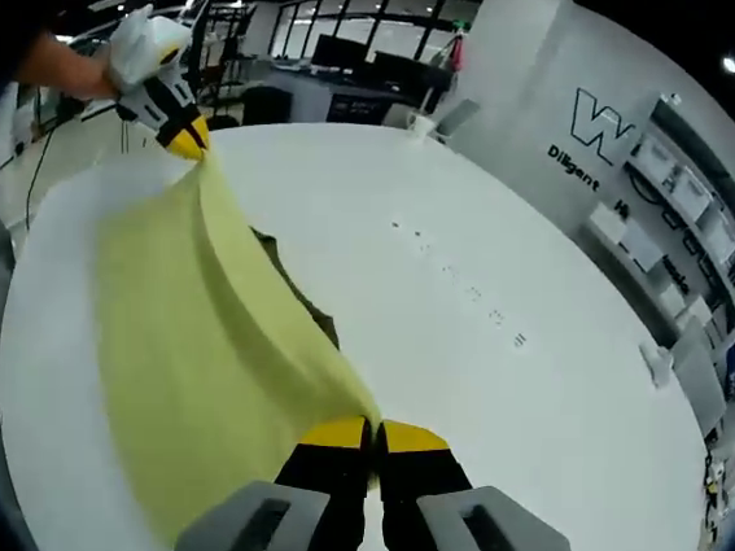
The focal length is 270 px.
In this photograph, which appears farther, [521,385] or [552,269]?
[552,269]

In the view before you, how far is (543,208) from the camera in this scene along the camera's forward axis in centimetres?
199.5

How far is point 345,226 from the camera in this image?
0.35 m

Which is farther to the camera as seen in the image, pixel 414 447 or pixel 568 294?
pixel 568 294

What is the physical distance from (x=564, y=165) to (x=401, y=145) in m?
1.96

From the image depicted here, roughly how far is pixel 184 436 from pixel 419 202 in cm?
45.5

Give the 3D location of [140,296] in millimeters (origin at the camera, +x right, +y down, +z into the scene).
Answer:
(-201, 14, 181)

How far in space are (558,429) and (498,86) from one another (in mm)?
2562

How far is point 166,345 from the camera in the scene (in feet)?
0.53

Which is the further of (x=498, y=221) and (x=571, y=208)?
(x=571, y=208)

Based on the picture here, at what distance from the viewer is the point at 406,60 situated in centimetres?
250.5

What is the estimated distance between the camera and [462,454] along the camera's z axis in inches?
7.04

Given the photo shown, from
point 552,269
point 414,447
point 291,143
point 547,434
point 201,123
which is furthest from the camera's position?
point 291,143

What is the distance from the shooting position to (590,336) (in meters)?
0.35

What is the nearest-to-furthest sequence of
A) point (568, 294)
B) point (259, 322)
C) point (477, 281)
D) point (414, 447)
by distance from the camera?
point (414, 447) < point (259, 322) < point (477, 281) < point (568, 294)

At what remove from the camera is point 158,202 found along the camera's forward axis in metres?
0.26

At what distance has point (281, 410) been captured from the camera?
0.15 metres

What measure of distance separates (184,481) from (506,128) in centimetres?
271.5

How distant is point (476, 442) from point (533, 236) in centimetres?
50.9

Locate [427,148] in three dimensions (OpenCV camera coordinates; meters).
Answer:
(0.182, -0.395, 0.771)

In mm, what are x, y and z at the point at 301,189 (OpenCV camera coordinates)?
(-98, -128, 388)

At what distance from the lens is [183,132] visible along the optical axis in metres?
0.22

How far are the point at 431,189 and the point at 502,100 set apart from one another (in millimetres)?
2167
